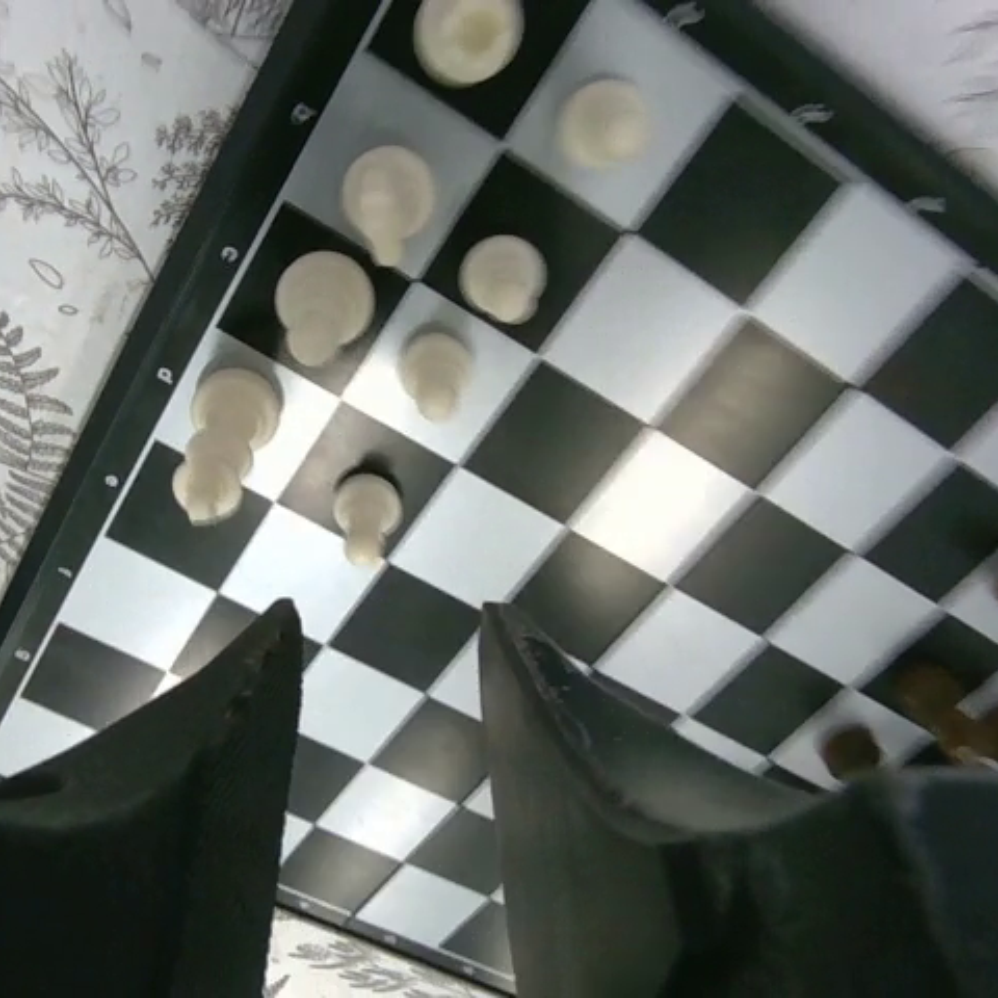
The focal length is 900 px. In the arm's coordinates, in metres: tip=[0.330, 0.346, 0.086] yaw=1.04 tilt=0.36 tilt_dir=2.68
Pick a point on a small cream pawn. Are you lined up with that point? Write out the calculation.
Small cream pawn: pixel (366, 500)
Where the gripper would land: (402, 445)
Gap right in the image ≈ -0.008 m
Gap up in the image ≈ -0.012 m
Image right, in the arm's axes = (cos(yaw), sin(yaw)) = (cos(1.04), sin(1.04)) = (0.506, 0.862)
Image up, in the arm's axes = (-sin(yaw), cos(yaw)) = (-0.862, 0.506)
Move = gap right · image right + gap up · image up = -0.008 · (0.506, 0.862) + (-0.012) · (-0.862, 0.506) = (0.006, -0.013) m
New position = tip + move = (0.330, 0.346) + (0.006, -0.013) = (0.336, 0.333) m
Distance to move = √(0.006² + (-0.013)²) = 0.014 m
Lined up (within 0.02 m)? 0.014 < 0.02, so yes
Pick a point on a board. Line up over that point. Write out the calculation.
Board: pixel (807, 406)
Where the gripper would land: (402, 445)
Gap right in the image ≈ 0.091 m
Gap up in the image ≈ 0.009 m
Image right, in the arm's axes = (cos(yaw), sin(yaw)) = (cos(1.04), sin(1.04)) = (0.506, 0.862)
Image up, in the arm's axes = (-sin(yaw), cos(yaw)) = (-0.862, 0.506)
Move = gap right · image right + gap up · image up = 0.091 · (0.506, 0.862) + 0.009 · (-0.862, 0.506) = (0.038, 0.083) m
New position = tip + move = (0.330, 0.346) + (0.038, 0.083) = (0.368, 0.429) m
Distance to move = √(0.038² + 0.083²) = 0.091 m
Already lined up (within 0.02 m)? 0.091 ≥ 0.02, so no
